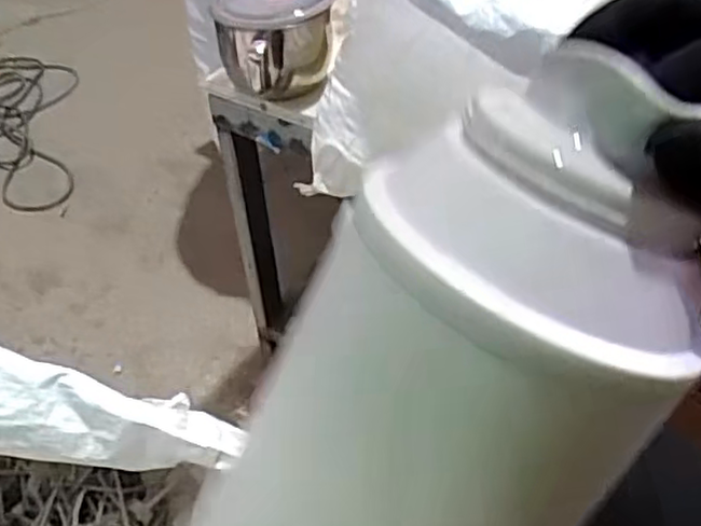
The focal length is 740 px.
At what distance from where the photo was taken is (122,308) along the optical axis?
57.86 inches

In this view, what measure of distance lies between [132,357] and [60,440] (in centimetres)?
69.2

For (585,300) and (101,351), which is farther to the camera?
(101,351)

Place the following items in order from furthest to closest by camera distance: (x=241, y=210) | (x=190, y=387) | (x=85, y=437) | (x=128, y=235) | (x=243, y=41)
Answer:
(x=128, y=235) → (x=190, y=387) → (x=241, y=210) → (x=243, y=41) → (x=85, y=437)

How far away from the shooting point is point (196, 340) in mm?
1438

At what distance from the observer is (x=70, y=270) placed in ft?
5.217

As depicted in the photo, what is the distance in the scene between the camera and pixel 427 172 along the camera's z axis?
0.924 feet

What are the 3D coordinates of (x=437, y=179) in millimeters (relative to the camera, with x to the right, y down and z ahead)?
(32, -31, 277)

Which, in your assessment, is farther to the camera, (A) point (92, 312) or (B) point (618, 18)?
(A) point (92, 312)

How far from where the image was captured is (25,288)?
150.2cm

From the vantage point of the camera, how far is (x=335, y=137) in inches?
30.75

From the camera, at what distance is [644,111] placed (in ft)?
0.810

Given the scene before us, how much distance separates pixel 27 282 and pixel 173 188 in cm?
41.6

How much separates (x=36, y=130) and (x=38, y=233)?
467 millimetres

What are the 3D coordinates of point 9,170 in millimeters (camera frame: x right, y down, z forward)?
(-881, -238, 1881)

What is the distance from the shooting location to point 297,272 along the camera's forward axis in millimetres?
1460

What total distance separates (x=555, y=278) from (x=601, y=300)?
17 mm

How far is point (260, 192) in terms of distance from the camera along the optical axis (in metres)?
1.081

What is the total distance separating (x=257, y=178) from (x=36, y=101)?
140.9cm

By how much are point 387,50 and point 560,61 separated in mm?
481

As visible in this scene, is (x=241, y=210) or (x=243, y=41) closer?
(x=243, y=41)

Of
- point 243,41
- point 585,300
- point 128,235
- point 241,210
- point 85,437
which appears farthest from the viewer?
point 128,235

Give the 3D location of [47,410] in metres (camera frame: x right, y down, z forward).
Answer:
(-0.291, 0.141, 0.706)
